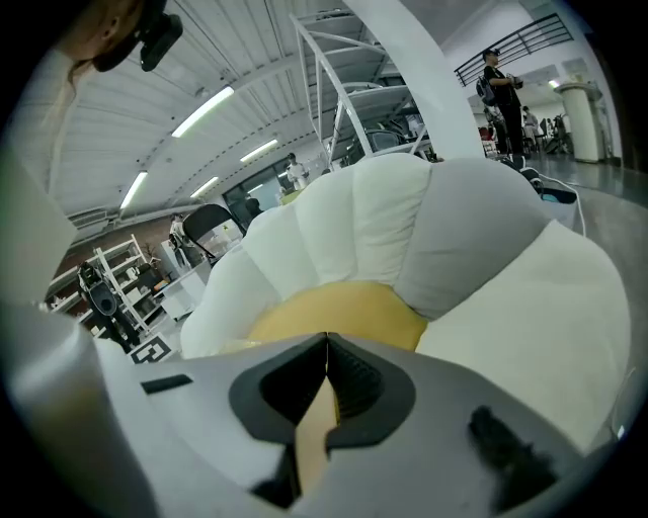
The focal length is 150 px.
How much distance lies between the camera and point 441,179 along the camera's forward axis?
0.254 meters

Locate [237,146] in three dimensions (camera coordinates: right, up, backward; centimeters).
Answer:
(-251.9, 314.7, -338.0)

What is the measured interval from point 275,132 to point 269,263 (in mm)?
4944

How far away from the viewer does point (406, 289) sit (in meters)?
0.294

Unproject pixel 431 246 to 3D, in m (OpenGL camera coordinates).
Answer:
(0.192, 0.021, -0.249)

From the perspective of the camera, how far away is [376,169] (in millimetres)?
376

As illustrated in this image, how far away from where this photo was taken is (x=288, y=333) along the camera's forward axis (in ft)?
1.022

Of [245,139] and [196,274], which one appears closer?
[196,274]

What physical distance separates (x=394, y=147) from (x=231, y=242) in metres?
3.969

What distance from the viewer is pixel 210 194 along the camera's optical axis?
453.5 cm

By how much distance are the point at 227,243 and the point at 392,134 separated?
4029mm

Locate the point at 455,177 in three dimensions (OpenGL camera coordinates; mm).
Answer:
(249, 156, -226)

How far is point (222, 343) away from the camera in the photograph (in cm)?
31.5

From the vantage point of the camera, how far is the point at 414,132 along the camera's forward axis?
97.13 inches

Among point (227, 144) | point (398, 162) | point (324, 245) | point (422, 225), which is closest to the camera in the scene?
point (422, 225)

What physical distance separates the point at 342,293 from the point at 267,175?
5.504 meters

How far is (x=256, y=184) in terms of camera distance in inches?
183.16

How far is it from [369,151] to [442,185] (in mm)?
756

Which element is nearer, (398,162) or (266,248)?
(398,162)

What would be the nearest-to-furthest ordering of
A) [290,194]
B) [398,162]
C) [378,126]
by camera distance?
[398,162] < [378,126] < [290,194]

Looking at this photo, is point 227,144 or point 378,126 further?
point 227,144

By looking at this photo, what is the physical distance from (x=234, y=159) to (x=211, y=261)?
14.429 ft

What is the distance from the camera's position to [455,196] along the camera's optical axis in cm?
22.1
